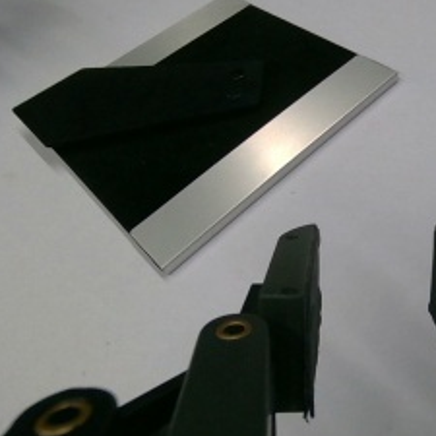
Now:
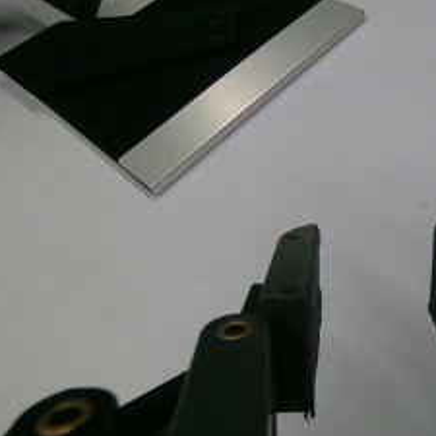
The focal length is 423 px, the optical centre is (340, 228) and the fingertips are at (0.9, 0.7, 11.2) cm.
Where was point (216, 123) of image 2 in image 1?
[233, 196]
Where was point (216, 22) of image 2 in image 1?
[241, 78]
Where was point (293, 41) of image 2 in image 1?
[320, 104]
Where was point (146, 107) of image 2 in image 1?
[163, 172]
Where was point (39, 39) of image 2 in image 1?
[60, 88]
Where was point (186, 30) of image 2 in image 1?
[210, 86]
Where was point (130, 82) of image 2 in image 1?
[149, 141]
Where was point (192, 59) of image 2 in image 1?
[214, 119]
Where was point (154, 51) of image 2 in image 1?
[174, 109]
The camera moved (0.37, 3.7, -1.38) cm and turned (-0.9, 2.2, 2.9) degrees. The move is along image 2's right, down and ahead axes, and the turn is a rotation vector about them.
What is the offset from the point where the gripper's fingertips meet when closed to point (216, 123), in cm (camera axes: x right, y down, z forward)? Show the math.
Match in image 1: (233, 196)
Lens distortion: small
With the camera's turn undone = (233, 196) rotated by (0.9, -2.2, -2.9) degrees = (214, 195)
Shift in y = 195 - 123 = 72 px
Pixels from centre = 195 - 228 = -33 px
Depth = (focal length * move down - pixels from centre * move ahead) / shift = (423 * 3.7 - (-33) * (-1.38)) / 72 = (1565.1 - 45.54) / 72 = 1519.56 / 72 = 21.1 cm
Right of the camera = (x - centre x) * depth / focal length = (216 - 340) * 21.1 / 423 = -6.2 cm
Down from the camera = (y - centre y) * depth / focal length = (123 - 228) * 21.1 / 423 = -5.2 cm
From the fingertips = (right, down, depth) - fingertips = (-6.2, -5.2, 21.1) - (0.9, 0.7, 11.2) = (-7.1, -5.9, 9.9) cm
If I closed now, would that point be between the fingertips? no
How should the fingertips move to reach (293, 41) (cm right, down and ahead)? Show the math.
Match in image 1: (320, 104)
Lens distortion: small
With the camera's turn undone = (320, 104) rotated by (0.9, -2.2, -2.9) degrees = (297, 98)
Shift in y = 98 - 41 = 57 px
Pixels from centre = 98 - 228 = -130 px
Depth = (focal length * move down - pixels from centre * move ahead) / shift = (423 * 3.7 - (-130) * (-1.38)) / 57 = (1565.1 - 179.4) / 57 = 1385.7 / 57 = 24.3 cm
Right of the camera = (x - centre x) * depth / focal length = (293 - 340) * 24.3 / 423 = -2.7 cm
Down from the camera = (y - centre y) * depth / focal length = (41 - 228) * 24.3 / 423 = -10.7 cm
From the fingertips = (right, down, depth) - fingertips = (-2.7, -10.7, 24.3) - (0.9, 0.7, 11.2) = (-3.6, -11.4, 13.1) cm
If I closed now, would that point be between the fingertips? no
